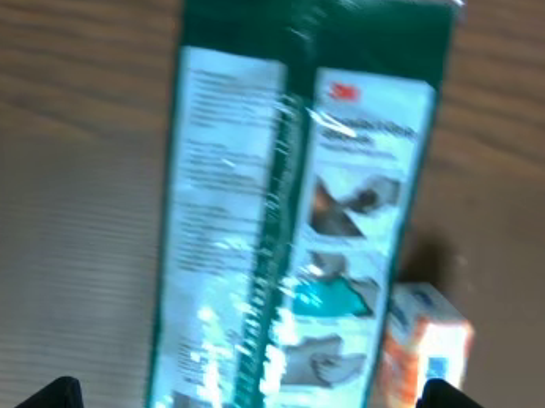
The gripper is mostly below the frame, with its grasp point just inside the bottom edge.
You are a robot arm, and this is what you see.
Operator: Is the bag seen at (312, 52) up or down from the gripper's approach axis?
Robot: up
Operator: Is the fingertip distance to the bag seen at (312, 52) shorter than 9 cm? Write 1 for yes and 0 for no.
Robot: 0
